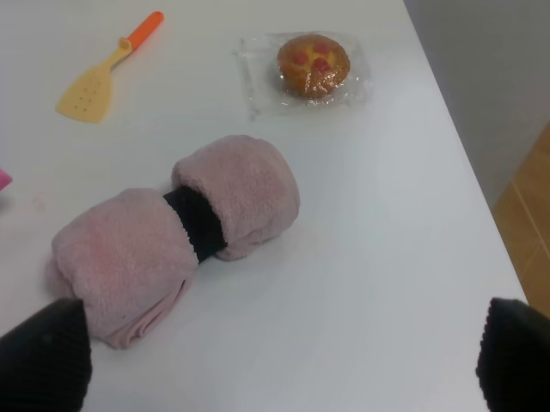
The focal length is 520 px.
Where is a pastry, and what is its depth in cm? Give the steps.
Location: (314, 63)
Edges: (289, 40), (336, 87)
Apparent span = sqrt((336 - 289)**2 + (87 - 40)**2) = 66 px
True span ~ 7.2 cm
Distance = focal length * true span / apparent span = 520 * 7.2 / 66 = 56.7 cm
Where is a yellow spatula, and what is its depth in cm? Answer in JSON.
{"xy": [84, 102], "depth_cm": 52.2}
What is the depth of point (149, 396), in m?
0.354
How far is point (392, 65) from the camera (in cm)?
58.1
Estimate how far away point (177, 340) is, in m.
0.378
